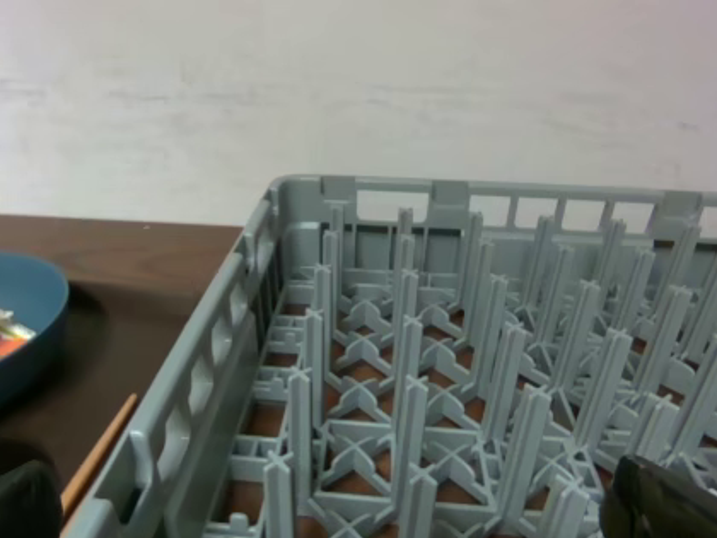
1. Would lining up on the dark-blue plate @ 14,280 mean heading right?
No.
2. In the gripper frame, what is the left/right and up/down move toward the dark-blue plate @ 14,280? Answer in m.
Left: 0.250 m, then down: 0.095 m.
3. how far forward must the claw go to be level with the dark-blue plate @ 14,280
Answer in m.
About 0.337 m.
